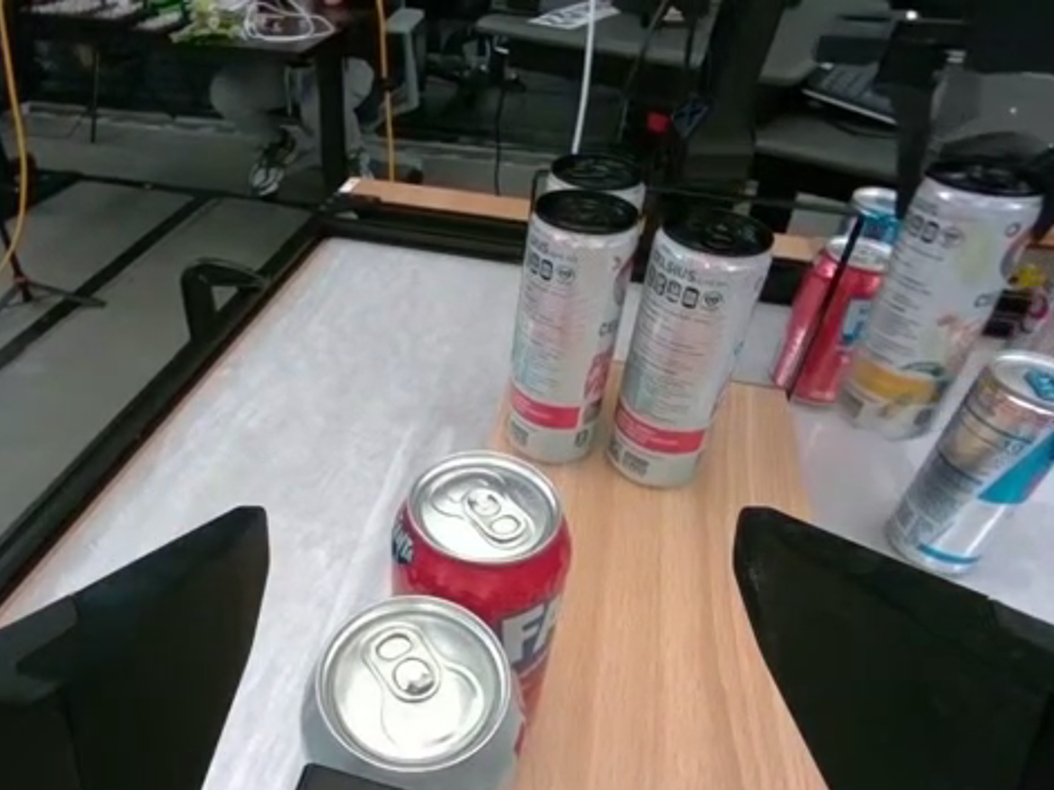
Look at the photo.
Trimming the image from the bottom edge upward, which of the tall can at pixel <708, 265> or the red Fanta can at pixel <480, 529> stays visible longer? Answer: the tall can
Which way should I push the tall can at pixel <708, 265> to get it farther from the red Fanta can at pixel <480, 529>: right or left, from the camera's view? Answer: right
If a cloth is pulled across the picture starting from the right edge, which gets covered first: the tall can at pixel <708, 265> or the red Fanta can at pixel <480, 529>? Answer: the tall can
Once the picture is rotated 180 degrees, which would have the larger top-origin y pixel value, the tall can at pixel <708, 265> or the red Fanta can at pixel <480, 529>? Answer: the tall can
